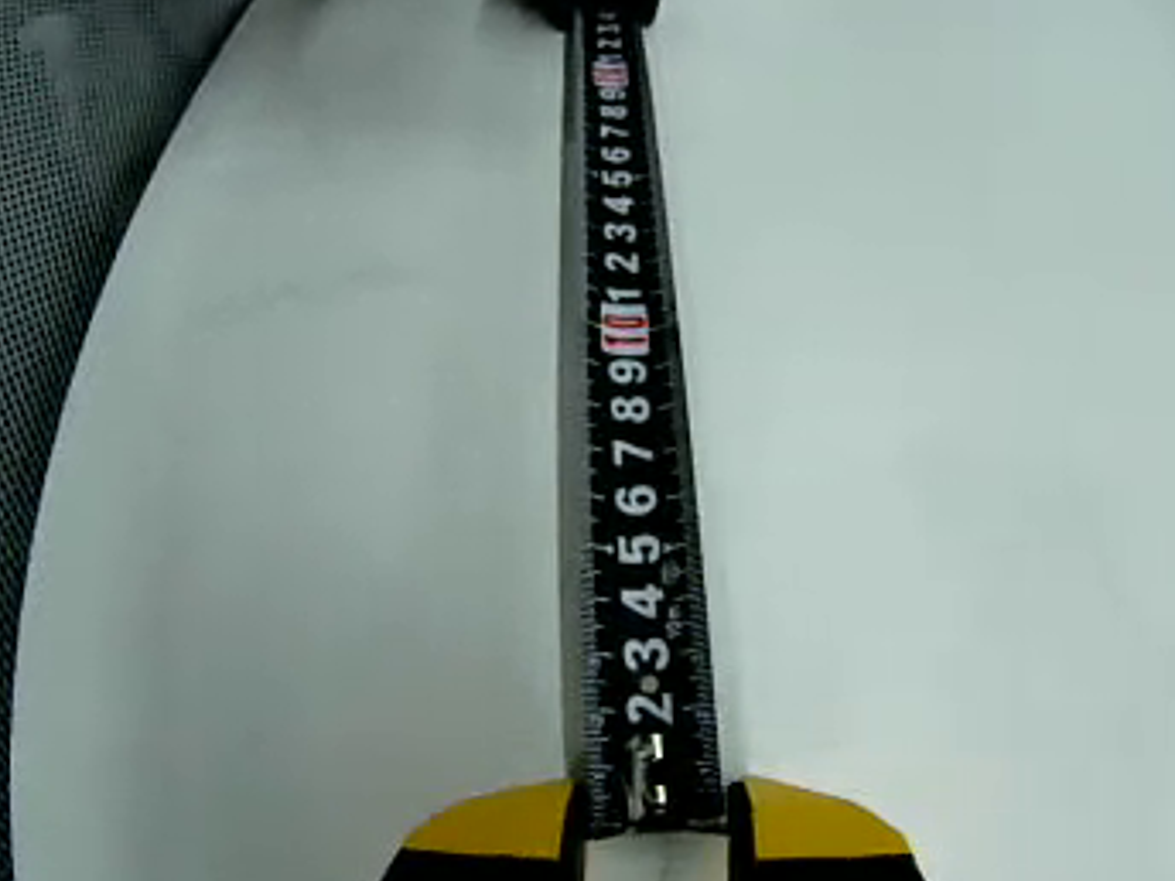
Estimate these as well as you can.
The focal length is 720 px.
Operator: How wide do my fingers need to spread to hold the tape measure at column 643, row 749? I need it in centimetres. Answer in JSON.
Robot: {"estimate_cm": 2.3}
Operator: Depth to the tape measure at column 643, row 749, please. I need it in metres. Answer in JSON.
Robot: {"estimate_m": 0.110}
